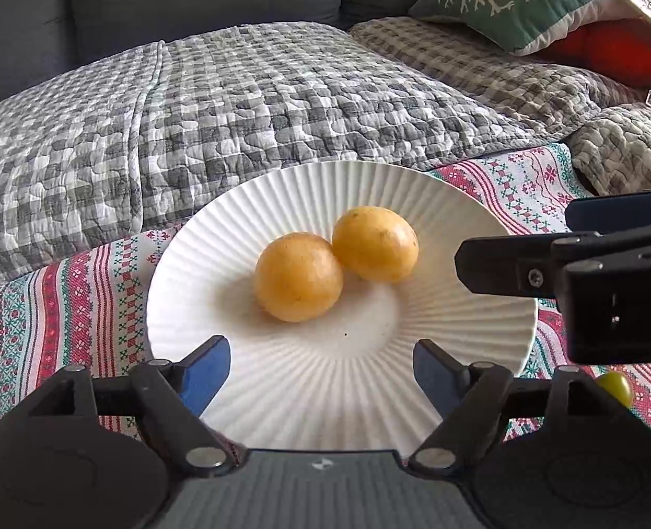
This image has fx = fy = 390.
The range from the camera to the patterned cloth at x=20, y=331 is 9 inches.
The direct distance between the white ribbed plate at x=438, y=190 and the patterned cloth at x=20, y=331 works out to 13 inches.
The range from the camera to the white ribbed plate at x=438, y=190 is 10 inches.
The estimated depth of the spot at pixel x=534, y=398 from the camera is 3 inches.
